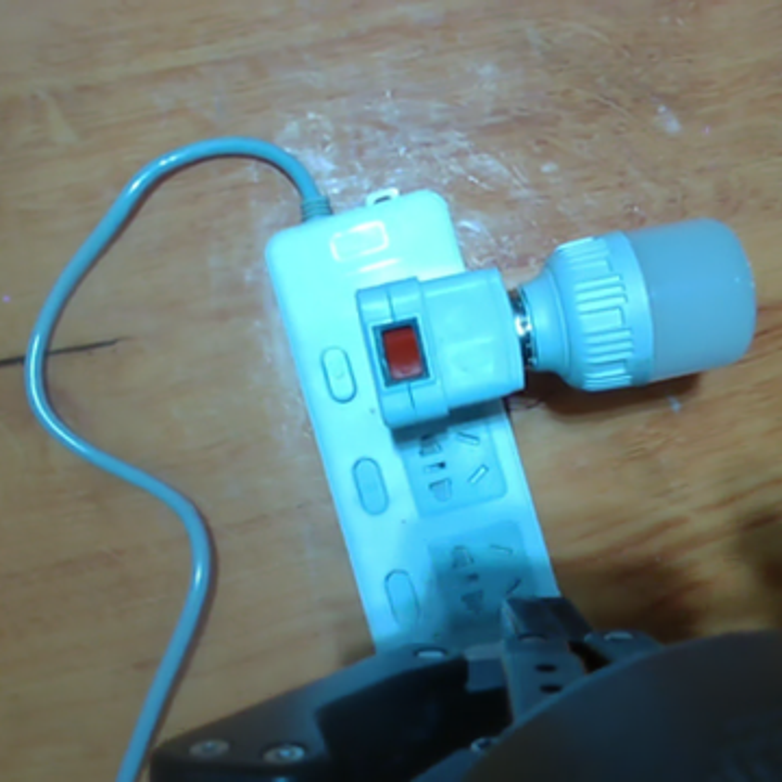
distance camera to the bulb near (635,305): 0.292 meters
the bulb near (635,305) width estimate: 0.047 meters
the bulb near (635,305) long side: 0.072 meters
